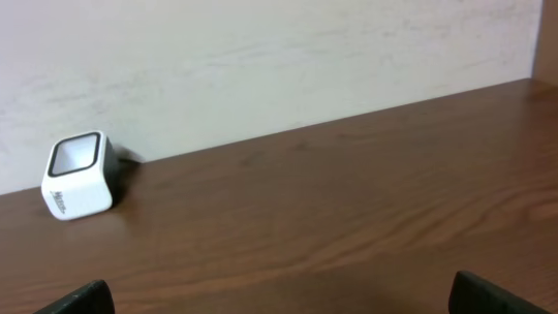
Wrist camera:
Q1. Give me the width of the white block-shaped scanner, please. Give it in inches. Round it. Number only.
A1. 4

